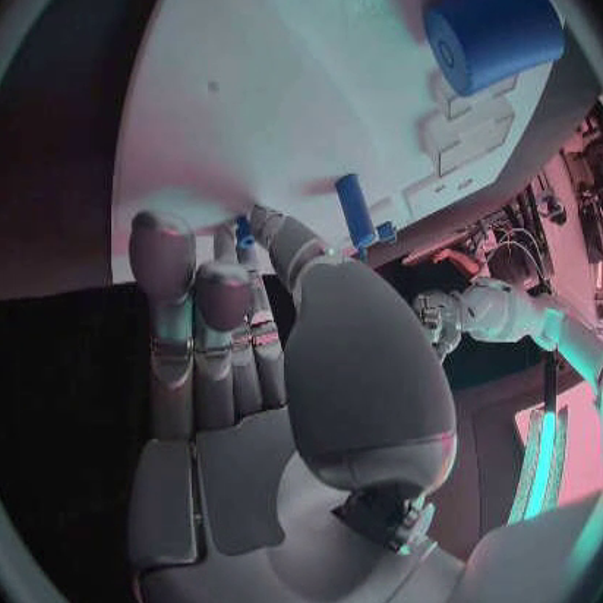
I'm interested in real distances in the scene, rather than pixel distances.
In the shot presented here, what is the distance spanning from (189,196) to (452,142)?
0.164 meters

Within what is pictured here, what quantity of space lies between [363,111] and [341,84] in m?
0.022

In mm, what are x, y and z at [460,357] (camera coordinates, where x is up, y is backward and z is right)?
(-620, -2113, 2115)

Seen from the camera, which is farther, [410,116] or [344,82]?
[410,116]

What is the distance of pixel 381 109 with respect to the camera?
0.255 ft

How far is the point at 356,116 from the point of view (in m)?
0.079

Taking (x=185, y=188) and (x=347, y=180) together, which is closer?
(x=185, y=188)

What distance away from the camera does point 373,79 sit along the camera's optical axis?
0.061 m

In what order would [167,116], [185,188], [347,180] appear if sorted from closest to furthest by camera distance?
[167,116] < [185,188] < [347,180]

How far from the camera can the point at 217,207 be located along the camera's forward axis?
0.346 feet

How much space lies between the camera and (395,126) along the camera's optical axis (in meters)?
0.091

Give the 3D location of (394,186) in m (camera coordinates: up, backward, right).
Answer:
(0.085, -0.161, 0.088)

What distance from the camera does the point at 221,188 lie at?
0.303ft

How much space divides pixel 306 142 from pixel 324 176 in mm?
32

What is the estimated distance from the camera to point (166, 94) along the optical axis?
0.135ft

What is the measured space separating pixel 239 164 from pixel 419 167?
0.497ft

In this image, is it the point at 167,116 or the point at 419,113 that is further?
the point at 419,113

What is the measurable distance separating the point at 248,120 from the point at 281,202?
63mm

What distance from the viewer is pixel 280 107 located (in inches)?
2.50

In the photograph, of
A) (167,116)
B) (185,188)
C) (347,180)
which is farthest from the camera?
(347,180)

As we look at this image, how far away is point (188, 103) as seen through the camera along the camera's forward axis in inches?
1.88

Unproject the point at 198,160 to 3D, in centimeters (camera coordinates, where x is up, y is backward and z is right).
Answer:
(4.9, -7.1, -4.5)

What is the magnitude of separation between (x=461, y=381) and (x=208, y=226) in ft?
10.213
